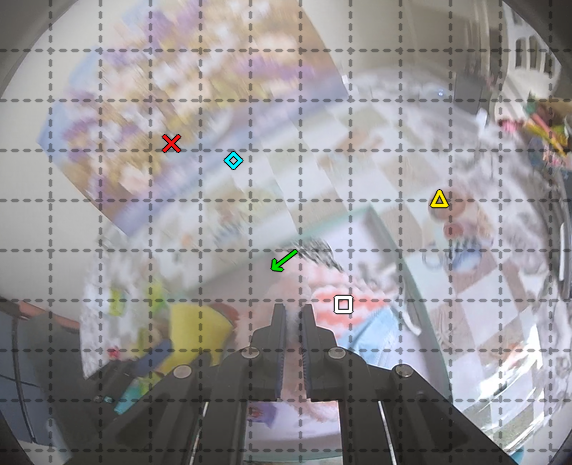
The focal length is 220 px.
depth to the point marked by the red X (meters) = 0.332
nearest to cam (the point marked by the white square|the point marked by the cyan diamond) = point marked by the white square
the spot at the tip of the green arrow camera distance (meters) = 0.265
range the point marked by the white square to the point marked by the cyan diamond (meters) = 0.336
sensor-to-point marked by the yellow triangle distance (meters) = 0.213
